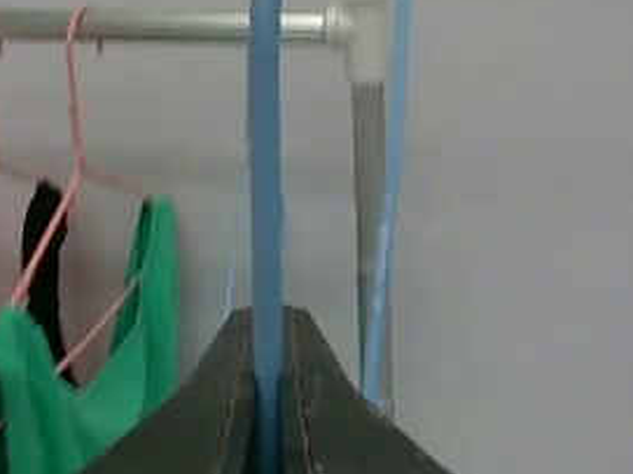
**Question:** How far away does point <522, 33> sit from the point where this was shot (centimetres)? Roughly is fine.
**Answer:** 72 centimetres

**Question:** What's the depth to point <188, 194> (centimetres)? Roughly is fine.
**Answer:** 80 centimetres

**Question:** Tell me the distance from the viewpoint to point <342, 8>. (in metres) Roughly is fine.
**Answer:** 0.55 metres

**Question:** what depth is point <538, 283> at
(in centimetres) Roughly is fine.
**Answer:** 78 centimetres

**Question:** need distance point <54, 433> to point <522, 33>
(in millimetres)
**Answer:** 461 millimetres

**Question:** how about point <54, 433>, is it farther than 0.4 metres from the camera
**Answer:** yes

